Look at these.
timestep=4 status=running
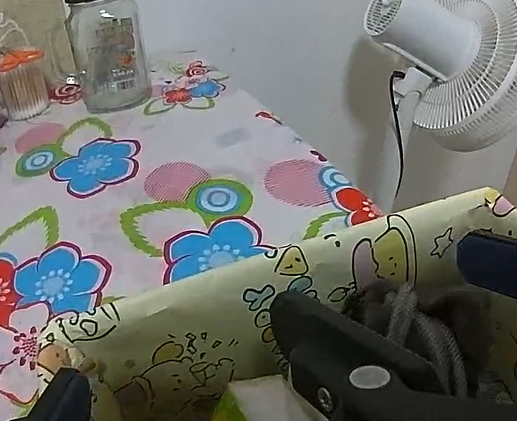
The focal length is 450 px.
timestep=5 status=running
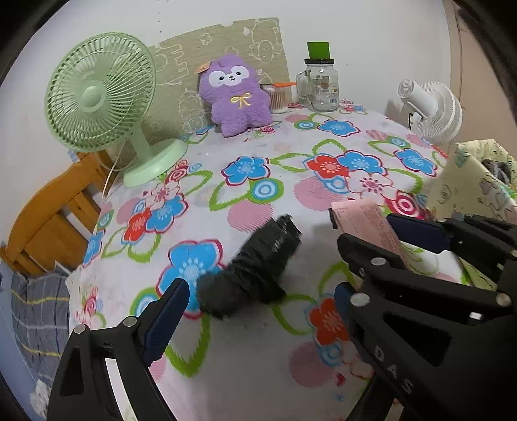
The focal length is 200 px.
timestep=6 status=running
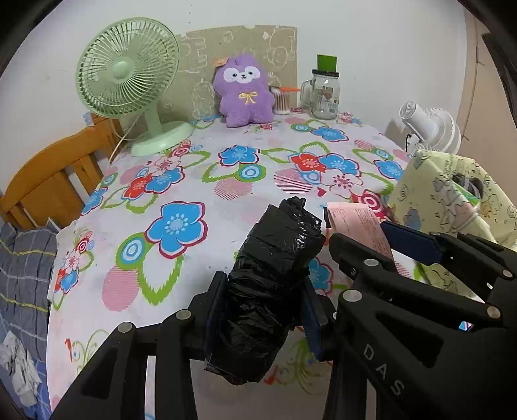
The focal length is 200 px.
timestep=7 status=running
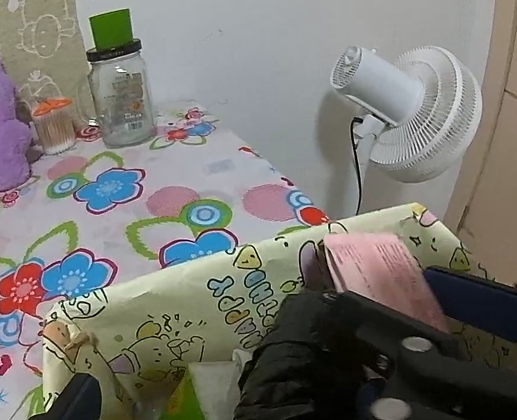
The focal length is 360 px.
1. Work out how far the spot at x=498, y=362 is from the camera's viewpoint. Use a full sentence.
The spot at x=498, y=362 appears at a camera distance of 13.2 cm.
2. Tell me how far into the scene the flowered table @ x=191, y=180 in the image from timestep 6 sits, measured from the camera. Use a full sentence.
The flowered table @ x=191, y=180 in the image from timestep 6 appears at a camera distance of 30.4 cm.
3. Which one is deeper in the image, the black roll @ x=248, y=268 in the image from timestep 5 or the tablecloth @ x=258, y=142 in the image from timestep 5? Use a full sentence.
From the camera's viewpoint, the farther of the tablecloth @ x=258, y=142 in the image from timestep 5 and the black roll @ x=248, y=268 in the image from timestep 5 is the tablecloth.
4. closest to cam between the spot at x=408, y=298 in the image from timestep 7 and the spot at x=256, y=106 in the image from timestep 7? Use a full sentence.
Between the spot at x=408, y=298 in the image from timestep 7 and the spot at x=256, y=106 in the image from timestep 7, the lens is nearest to the spot at x=408, y=298 in the image from timestep 7.
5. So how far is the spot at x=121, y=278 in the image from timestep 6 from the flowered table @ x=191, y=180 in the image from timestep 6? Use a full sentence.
Between the spot at x=121, y=278 in the image from timestep 6 and the flowered table @ x=191, y=180 in the image from timestep 6, the distance is 18.2 cm.
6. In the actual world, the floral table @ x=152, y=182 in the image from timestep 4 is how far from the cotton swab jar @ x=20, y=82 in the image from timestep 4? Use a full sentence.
The 3D distance between the floral table @ x=152, y=182 in the image from timestep 4 and the cotton swab jar @ x=20, y=82 in the image from timestep 4 comes to 23.7 cm.
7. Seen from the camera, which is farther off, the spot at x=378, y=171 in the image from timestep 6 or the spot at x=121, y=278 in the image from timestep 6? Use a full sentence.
Of the spot at x=378, y=171 in the image from timestep 6 and the spot at x=121, y=278 in the image from timestep 6, the one with the larger depth is the spot at x=378, y=171 in the image from timestep 6.
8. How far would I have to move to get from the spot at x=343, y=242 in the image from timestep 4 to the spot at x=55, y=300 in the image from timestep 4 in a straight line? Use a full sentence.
The distance from the spot at x=343, y=242 in the image from timestep 4 to the spot at x=55, y=300 in the image from timestep 4 is 19.7 cm.
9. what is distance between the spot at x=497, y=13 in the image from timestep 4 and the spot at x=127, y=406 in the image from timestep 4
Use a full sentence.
A straight line from the spot at x=497, y=13 in the image from timestep 4 to the spot at x=127, y=406 in the image from timestep 4 would be 66.8 cm long.
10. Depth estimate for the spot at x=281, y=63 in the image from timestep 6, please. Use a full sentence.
The spot at x=281, y=63 in the image from timestep 6 sits 48.3 cm from the camera.
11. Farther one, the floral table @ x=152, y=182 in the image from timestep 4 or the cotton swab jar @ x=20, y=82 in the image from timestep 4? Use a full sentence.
Ranking the floral table @ x=152, y=182 in the image from timestep 4 and the cotton swab jar @ x=20, y=82 in the image from timestep 4 by depth, the farther comes out as the cotton swab jar.
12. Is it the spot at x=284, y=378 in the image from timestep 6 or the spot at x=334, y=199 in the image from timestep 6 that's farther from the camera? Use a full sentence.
Between the spot at x=284, y=378 in the image from timestep 6 and the spot at x=334, y=199 in the image from timestep 6, the object deeper in the scene is the spot at x=334, y=199 in the image from timestep 6.
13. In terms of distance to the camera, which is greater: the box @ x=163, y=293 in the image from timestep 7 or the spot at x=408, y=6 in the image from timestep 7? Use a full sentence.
As for the box @ x=163, y=293 in the image from timestep 7 and the spot at x=408, y=6 in the image from timestep 7, the farther away is the spot at x=408, y=6 in the image from timestep 7.
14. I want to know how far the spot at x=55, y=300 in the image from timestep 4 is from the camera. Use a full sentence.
The range from the camera to the spot at x=55, y=300 in the image from timestep 4 is 26.6 cm.
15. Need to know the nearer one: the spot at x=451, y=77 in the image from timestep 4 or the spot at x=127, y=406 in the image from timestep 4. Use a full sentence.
Of the spot at x=451, y=77 in the image from timestep 4 and the spot at x=127, y=406 in the image from timestep 4, the camera is closer to the spot at x=127, y=406 in the image from timestep 4.
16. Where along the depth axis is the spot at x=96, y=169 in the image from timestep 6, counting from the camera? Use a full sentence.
The scene depth at the spot at x=96, y=169 in the image from timestep 6 is 51.2 cm.
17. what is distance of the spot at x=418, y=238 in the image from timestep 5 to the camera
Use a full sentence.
Relative to the camera, the spot at x=418, y=238 in the image from timestep 5 sits at a depth of 10.2 cm.
